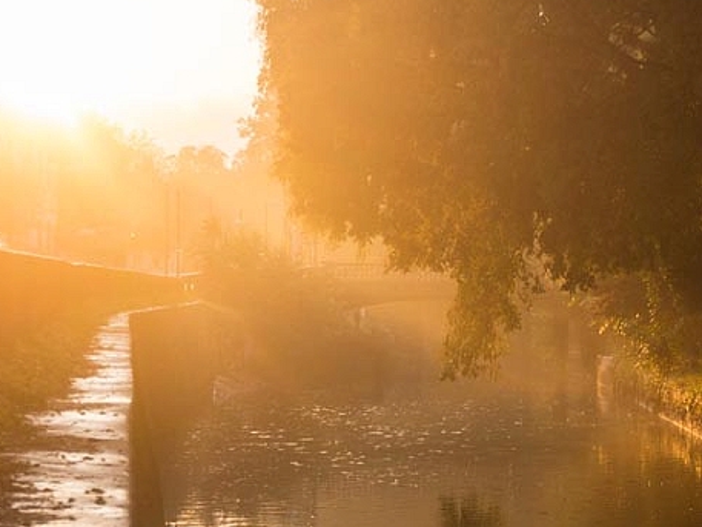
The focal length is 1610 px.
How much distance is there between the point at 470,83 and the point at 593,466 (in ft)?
22.3

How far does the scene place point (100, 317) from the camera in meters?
40.0

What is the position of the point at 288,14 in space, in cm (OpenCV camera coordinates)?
(-110, -436, 2843)

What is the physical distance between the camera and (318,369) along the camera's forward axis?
171 ft

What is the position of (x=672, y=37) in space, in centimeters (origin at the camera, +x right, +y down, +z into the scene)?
(439, -309, 2199)

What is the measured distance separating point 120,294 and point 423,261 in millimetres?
31629

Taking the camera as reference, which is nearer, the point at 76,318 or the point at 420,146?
the point at 420,146

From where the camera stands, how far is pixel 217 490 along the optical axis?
22495 mm

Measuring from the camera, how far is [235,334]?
5349 centimetres

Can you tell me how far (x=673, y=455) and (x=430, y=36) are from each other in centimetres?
879

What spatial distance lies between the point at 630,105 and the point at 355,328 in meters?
34.9

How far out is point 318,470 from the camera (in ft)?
81.7

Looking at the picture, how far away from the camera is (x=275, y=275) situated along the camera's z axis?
56.7 m

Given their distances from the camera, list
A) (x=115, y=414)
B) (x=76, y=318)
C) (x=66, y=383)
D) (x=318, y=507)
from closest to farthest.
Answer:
(x=115, y=414) < (x=66, y=383) < (x=318, y=507) < (x=76, y=318)

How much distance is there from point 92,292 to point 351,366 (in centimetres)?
980

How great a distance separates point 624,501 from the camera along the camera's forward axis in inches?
864

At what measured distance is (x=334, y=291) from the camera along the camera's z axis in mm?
59290

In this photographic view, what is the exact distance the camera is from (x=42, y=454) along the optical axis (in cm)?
1051

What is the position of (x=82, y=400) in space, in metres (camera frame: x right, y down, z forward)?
(-2.54, 1.30, 15.38)

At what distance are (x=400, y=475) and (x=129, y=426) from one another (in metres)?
12.4

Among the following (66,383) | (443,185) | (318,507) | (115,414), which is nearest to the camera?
(115,414)

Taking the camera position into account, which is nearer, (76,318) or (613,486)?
(613,486)

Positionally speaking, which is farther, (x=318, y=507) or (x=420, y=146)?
(x=420, y=146)
